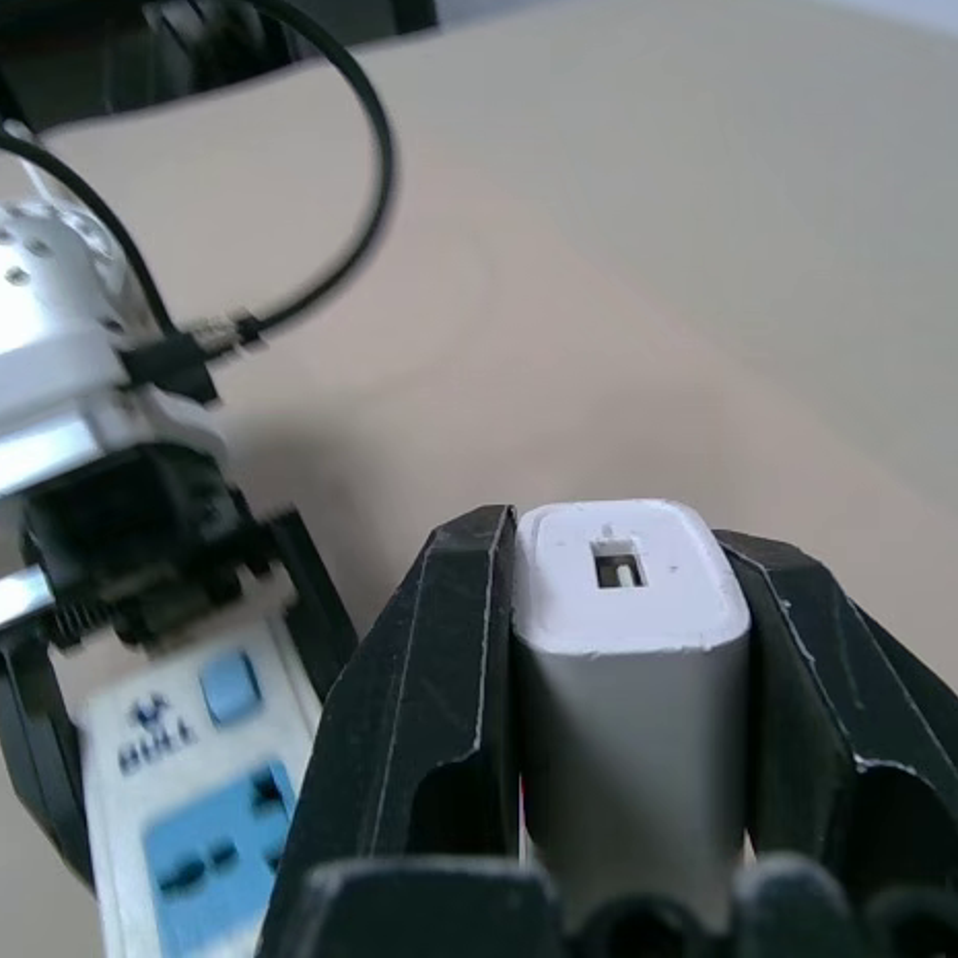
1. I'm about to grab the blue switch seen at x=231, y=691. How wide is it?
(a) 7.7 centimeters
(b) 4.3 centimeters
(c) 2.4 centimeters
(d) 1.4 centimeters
d
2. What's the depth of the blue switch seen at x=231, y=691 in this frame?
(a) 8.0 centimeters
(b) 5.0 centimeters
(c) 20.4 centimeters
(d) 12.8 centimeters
c
